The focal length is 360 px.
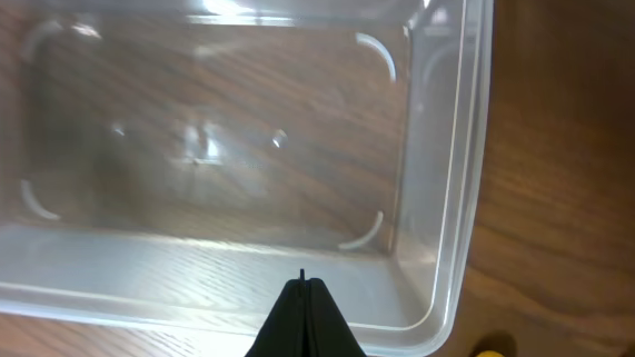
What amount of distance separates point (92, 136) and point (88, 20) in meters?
0.085

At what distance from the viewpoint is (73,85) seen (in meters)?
0.259

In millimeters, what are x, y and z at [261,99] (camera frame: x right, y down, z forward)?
(-39, -56, 253)

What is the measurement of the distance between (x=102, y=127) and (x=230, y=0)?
5.21 inches

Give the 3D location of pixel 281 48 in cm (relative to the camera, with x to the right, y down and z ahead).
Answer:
(-2.5, -9.1, 24.9)

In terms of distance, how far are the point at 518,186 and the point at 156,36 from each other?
275 mm

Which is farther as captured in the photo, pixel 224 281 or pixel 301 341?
pixel 224 281

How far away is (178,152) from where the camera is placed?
25.9cm

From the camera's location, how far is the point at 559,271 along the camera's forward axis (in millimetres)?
255

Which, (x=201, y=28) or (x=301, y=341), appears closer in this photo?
(x=301, y=341)

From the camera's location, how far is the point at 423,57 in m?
0.246

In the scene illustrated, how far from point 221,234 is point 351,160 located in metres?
0.109

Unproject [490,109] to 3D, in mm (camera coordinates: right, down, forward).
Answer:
(117, -47, 247)

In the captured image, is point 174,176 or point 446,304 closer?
point 446,304

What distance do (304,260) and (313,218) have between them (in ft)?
0.101

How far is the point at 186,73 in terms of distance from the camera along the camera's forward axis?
0.834ft

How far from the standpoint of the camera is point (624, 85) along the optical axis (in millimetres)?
242

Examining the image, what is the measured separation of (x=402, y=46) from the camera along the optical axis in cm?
24.6

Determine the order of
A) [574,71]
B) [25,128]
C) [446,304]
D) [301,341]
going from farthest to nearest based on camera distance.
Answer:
[25,128] → [574,71] → [446,304] → [301,341]

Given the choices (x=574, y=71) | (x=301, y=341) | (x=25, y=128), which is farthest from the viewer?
(x=25, y=128)

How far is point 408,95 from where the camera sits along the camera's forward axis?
9.76 inches

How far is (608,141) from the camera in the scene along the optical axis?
0.246 meters

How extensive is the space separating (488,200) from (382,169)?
0.250ft
